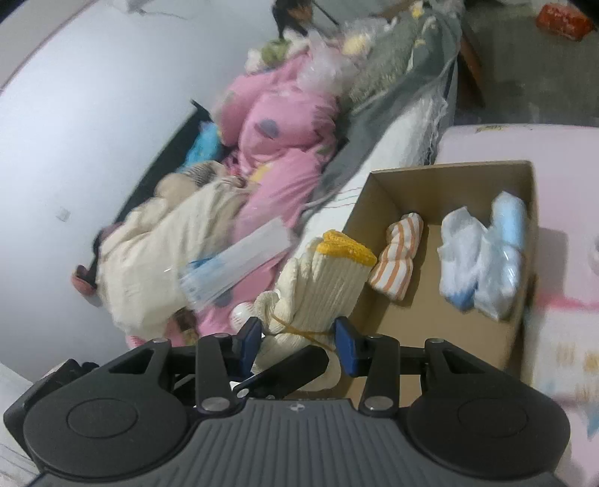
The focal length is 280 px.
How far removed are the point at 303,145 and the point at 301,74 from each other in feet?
0.803

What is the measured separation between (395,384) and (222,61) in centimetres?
275.7

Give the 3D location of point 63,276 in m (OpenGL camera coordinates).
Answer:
(-1.793, -0.134, -1.589)

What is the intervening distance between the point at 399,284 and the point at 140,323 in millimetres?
479

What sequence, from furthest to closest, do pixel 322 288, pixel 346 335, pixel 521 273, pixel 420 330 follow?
1. pixel 420 330
2. pixel 521 273
3. pixel 322 288
4. pixel 346 335

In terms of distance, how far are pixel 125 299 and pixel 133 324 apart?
55 millimetres

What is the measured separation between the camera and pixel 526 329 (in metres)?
0.180

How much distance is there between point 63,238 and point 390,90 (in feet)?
7.386

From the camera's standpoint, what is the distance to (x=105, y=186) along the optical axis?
5.575ft

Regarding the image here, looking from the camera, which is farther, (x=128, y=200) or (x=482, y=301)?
(x=128, y=200)

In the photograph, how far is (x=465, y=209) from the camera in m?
0.288

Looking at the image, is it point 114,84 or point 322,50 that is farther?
point 114,84

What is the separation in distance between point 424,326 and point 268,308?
0.245 metres

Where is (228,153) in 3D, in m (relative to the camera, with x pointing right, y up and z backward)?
(-0.250, 0.387, -0.948)

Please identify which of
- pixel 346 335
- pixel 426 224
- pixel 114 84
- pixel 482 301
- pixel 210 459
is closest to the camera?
pixel 210 459

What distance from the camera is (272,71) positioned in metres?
0.756

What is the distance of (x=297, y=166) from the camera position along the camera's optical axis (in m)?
0.559

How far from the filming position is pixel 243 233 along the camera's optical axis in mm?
474

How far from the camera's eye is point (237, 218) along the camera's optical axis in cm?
48.8

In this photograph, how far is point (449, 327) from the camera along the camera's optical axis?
0.927 feet

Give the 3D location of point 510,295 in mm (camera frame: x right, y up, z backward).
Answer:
(176, -30, -180)

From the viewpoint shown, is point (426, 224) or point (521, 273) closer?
point (521, 273)

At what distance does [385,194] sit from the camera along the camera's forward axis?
0.360 meters
